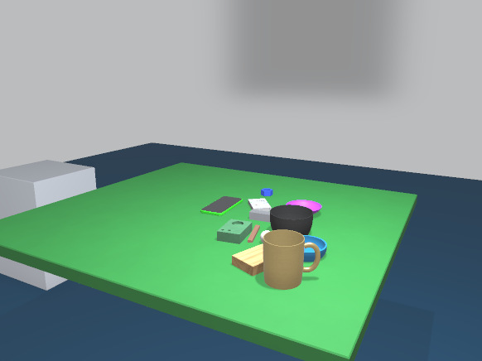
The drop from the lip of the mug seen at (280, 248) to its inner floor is 8.0 centimetres.
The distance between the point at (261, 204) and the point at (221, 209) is 11.3 centimetres.
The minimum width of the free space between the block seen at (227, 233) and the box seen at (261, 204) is 12.1 centimetres.
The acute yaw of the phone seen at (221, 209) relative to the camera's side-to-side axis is 64°.
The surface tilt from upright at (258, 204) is 89°.
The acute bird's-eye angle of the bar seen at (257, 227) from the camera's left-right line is 77°.
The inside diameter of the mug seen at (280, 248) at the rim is 7.3 centimetres.
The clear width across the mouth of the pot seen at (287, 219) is 10.0 centimetres.
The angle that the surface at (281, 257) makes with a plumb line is 1°.
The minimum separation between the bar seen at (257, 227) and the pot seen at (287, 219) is 3.6 centimetres.
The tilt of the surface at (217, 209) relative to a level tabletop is 2°.
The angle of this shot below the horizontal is 16°.
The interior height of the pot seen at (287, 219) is 5.3 centimetres.
